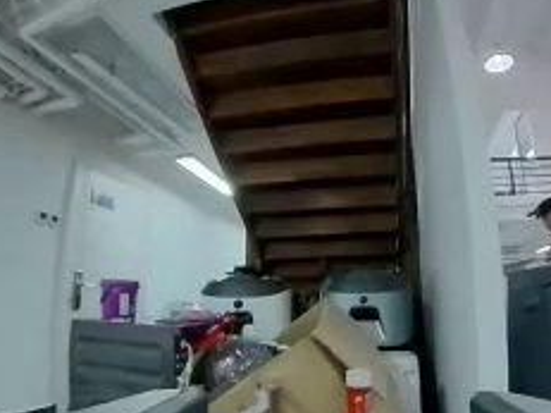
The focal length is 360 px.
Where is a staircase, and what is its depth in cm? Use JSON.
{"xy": [294, 70], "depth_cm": 199.5}
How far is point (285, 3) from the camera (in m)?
1.711
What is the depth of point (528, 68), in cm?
528.0
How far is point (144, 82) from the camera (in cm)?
233.3
